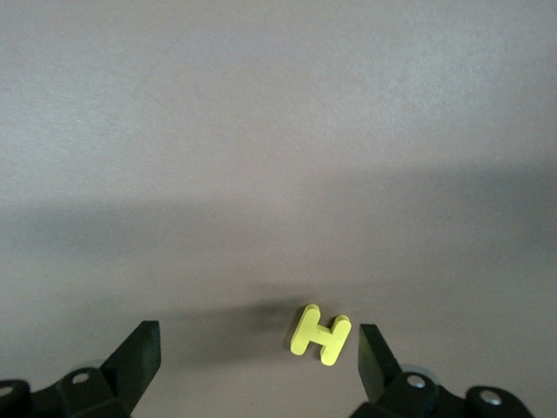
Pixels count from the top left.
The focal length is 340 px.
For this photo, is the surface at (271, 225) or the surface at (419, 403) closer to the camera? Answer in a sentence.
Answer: The closer one is the surface at (419, 403).
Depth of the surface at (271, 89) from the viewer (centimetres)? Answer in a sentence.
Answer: I'd estimate 18.7 cm.
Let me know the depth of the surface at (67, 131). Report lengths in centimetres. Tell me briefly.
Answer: Somewhere near 18.9 cm.
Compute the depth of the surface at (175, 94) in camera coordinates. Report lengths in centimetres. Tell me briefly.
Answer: Maybe 18.7 cm.
